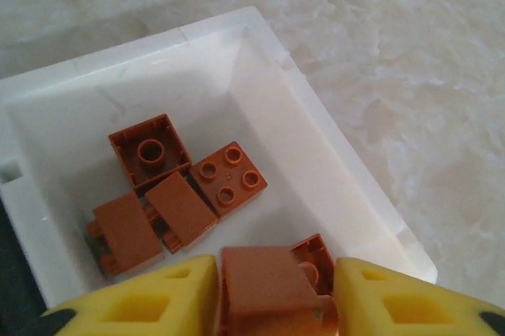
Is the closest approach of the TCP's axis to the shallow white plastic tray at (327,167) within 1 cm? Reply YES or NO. NO
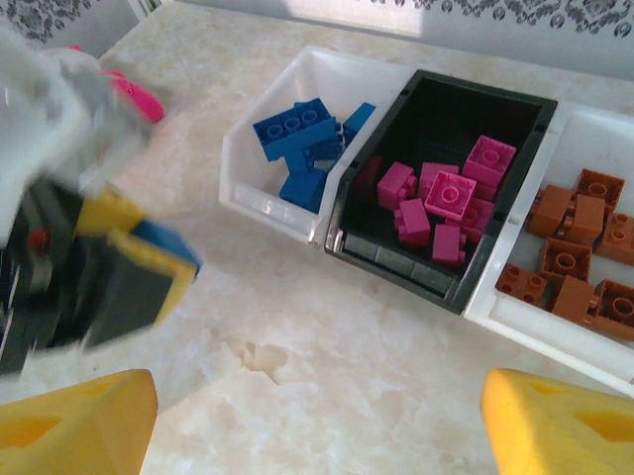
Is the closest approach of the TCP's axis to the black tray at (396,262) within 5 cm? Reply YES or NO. NO
